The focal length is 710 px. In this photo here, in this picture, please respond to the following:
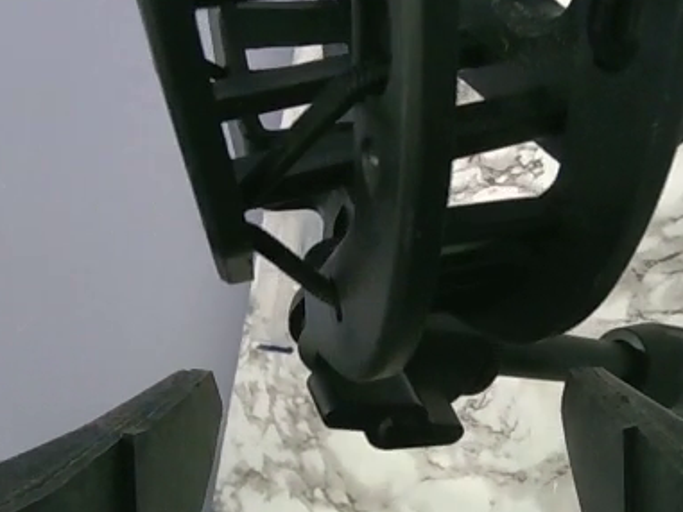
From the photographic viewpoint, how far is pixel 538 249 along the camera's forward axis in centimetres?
10.4

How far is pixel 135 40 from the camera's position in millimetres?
778

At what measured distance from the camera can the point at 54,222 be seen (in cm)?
74.4

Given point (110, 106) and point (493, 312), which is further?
point (110, 106)

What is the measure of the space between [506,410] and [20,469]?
348 millimetres

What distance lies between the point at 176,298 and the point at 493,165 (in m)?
0.451

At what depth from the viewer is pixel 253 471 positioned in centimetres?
70.1

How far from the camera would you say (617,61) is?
0.081 meters

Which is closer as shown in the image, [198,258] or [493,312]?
[493,312]

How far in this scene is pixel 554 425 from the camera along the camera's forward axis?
1.219 feet

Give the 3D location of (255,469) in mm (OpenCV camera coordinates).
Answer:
(-84, 212, 698)

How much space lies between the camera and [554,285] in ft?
0.335

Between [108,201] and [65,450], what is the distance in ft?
2.295

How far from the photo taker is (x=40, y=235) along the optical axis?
0.739 meters

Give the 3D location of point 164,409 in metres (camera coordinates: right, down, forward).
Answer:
(-0.030, 0.026, 0.121)

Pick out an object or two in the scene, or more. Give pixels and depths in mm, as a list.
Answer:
- mount (432, 74): 70 mm

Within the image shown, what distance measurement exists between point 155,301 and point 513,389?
48.9cm

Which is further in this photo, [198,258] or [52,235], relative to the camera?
[198,258]
